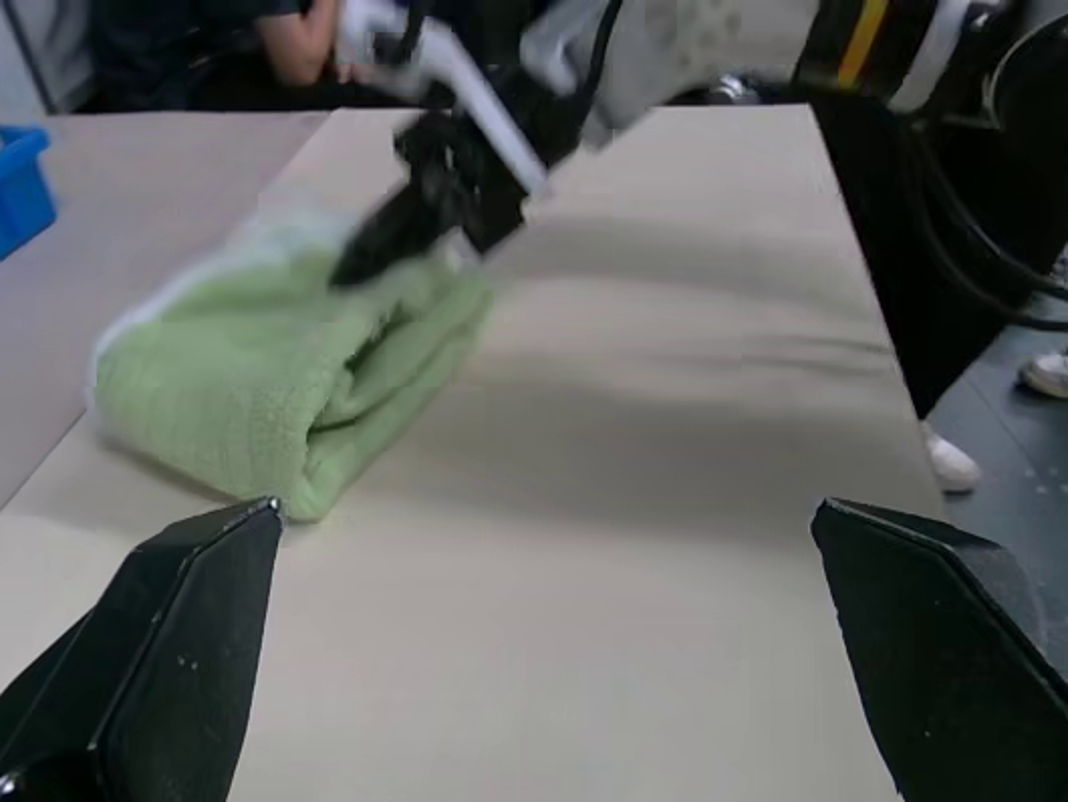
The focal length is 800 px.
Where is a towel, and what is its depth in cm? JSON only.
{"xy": [273, 371], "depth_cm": 30.5}
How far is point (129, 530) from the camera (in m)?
0.317
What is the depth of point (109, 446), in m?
0.359
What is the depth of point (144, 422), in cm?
31.9
